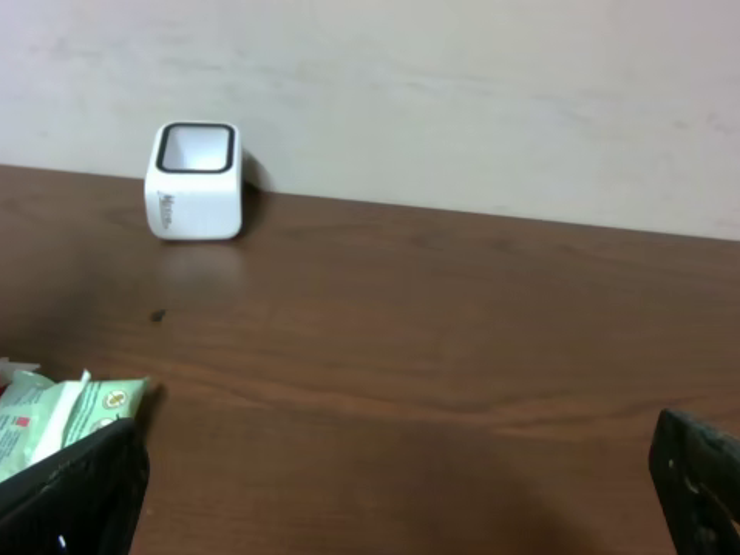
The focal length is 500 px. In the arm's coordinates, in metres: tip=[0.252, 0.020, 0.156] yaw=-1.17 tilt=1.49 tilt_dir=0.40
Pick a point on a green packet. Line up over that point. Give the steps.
Green packet: pixel (31, 433)
Going straight down, the gripper lands: below the image
Offset right in the image ≈ -0.179 m
Offset up in the image ≈ 0.118 m
Image right, in the arm's axes = (cos(yaw), sin(yaw)) = (cos(-1.17), sin(-1.17)) = (0.390, -0.921)
Image up, in the arm's axes = (-sin(yaw), cos(yaw)) = (0.921, 0.390)
Move = offset right × image right + offset up × image up = -0.179 × (0.390, -0.921) + 0.118 × (0.921, 0.390) = (0.039, 0.211) m
Target = tip + move = (0.252, 0.020) + (0.039, 0.211) = (0.291, 0.231) m
Distance to move = √(0.039² + 0.211²) = 0.215 m
Lined up to begin with (within 0.02 m)? 0.215 ≥ 0.02, so no
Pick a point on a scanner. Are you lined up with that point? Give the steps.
Scanner: pixel (195, 180)
Going straight down, the gripper lands: below the image
Offset right in the image ≈ -0.181 m
Offset up in the image ≈ 0.387 m
Image right, in the arm's axes = (cos(yaw), sin(yaw)) = (cos(-1.17), sin(-1.17)) = (0.390, -0.921)
Image up, in the arm's axes = (-sin(yaw), cos(yaw)) = (0.921, 0.390)
Move = offset right × image right + offset up × image up = -0.181 × (0.390, -0.921) + 0.387 × (0.921, 0.390) = (0.286, 0.318) m
Target = tip + move = (0.252, 0.020) + (0.286, 0.318) = (0.538, 0.338) m
Distance to move = √(0.286² + 0.318²) = 0.428 m
Lined up (within 0.02 m)? 0.428 ≥ 0.02, so no
